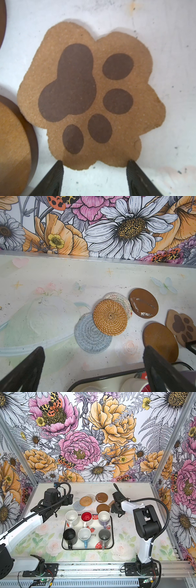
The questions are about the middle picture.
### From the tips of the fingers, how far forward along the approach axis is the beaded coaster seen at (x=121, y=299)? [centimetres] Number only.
27.2

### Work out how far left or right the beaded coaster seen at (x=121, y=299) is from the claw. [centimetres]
10.0 right

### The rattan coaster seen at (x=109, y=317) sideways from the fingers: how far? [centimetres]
5.0 right

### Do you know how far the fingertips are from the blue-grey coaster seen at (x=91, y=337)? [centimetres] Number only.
22.4

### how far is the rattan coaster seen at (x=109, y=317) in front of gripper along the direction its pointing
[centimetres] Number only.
20.7

